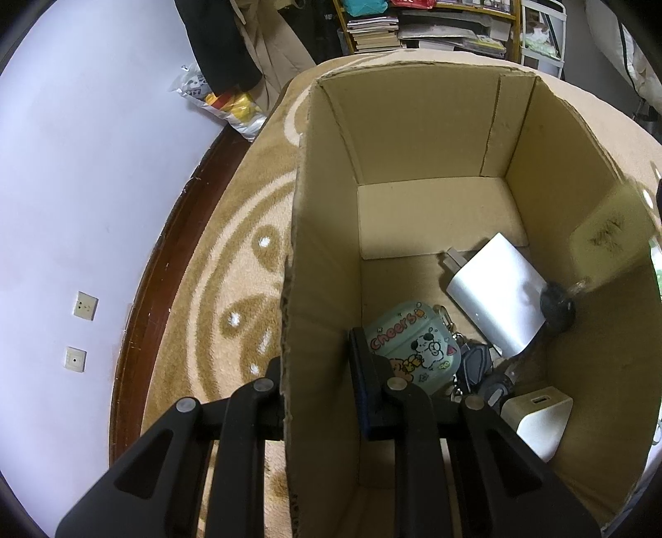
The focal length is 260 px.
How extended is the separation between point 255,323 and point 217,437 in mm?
147

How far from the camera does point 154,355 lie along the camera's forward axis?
2.702ft

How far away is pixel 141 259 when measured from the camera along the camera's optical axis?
80.2 cm

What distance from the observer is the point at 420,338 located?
0.435ft

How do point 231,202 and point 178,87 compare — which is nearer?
point 231,202

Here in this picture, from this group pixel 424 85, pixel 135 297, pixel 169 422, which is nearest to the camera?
pixel 169 422

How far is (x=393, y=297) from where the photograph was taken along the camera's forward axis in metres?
0.170

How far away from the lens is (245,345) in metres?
0.203

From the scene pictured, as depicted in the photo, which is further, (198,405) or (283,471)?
(283,471)

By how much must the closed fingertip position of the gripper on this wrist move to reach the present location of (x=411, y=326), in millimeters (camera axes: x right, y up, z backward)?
(47, 3, -6)

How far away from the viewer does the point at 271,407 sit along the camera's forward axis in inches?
2.81

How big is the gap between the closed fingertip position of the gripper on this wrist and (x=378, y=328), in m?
0.032

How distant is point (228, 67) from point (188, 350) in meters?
0.913

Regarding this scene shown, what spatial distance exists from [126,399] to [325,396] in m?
1.163

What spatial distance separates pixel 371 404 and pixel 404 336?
0.232 feet

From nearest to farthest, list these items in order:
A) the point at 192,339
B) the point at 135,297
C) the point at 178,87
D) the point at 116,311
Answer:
the point at 192,339, the point at 178,87, the point at 116,311, the point at 135,297

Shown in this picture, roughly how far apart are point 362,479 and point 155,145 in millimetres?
1093

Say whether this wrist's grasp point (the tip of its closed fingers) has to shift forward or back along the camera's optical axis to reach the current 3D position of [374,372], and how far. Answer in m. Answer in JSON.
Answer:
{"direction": "back", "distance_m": 0.045}

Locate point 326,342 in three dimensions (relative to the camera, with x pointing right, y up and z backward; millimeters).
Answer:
(-1, -27, -95)

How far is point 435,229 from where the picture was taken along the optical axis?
17.7 centimetres

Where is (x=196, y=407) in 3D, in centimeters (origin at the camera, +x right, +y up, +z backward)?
(-4.0, -4.2, -6.3)

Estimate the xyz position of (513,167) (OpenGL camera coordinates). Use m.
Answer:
(0.148, 0.082, -0.151)

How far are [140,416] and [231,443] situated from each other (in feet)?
3.885

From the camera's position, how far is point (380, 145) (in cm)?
16.1

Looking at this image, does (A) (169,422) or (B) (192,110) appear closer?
(A) (169,422)

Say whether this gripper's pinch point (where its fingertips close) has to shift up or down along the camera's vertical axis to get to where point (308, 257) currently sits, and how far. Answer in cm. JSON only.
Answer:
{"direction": "up", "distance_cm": 3.9}

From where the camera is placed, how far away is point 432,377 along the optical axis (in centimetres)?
12.4
